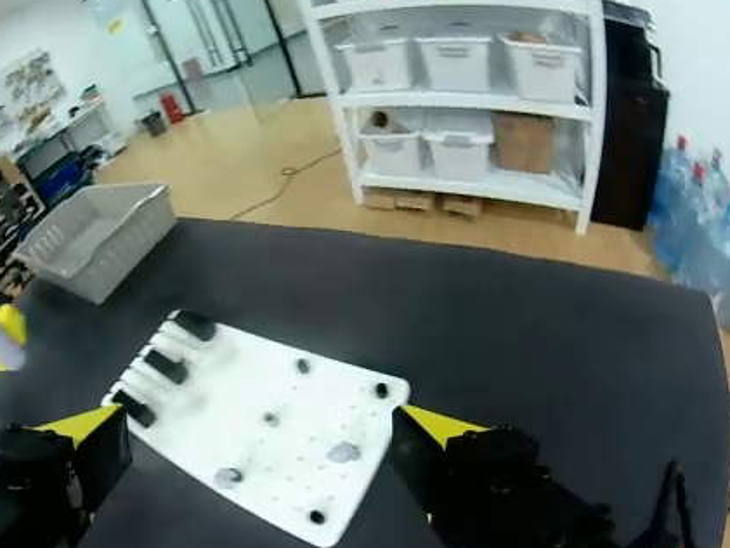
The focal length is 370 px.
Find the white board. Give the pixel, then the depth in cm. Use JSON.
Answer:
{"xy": [314, 486], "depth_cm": 25.4}

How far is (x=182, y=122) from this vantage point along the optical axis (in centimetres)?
370.1

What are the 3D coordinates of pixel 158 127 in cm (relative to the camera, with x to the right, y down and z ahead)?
(-226.4, -173.3, 347.7)

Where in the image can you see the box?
[97,234]

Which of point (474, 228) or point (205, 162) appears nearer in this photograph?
point (474, 228)

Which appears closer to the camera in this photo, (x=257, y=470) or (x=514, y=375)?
(x=257, y=470)

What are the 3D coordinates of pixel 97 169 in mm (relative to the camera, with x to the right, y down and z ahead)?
(-2955, -1259, 3243)

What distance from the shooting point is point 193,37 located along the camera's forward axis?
308.3 centimetres

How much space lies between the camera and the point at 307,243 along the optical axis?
482 millimetres

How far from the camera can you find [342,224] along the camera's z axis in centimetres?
178.5

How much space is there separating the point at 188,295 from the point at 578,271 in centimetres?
49.0

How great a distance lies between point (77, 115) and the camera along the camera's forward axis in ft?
9.35

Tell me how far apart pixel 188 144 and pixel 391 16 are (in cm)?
239.5

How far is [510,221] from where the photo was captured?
162.6cm

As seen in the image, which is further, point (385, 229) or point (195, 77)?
point (195, 77)

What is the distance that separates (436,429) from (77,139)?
4566 millimetres

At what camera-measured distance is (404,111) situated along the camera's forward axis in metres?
1.54

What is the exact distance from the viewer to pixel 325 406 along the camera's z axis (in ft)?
1.01

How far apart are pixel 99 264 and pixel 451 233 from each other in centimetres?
143.4
